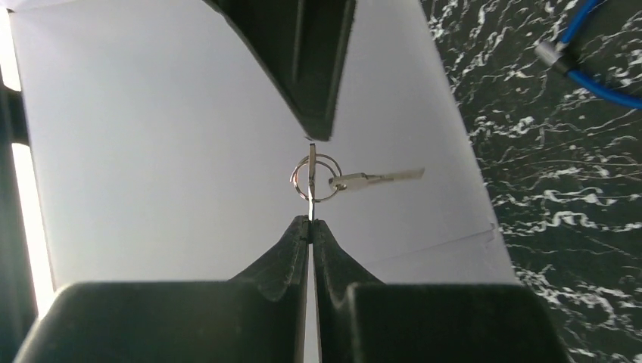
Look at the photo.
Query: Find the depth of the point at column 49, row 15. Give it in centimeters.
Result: 76.6 cm.
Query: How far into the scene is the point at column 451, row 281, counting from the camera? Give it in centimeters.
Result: 73.0 cm.
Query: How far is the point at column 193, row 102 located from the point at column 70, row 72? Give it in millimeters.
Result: 294 mm.
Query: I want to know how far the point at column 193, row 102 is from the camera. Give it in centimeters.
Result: 75.5 cm.
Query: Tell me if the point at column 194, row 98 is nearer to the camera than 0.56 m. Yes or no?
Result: No.
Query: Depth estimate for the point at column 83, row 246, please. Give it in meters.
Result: 0.701 m.
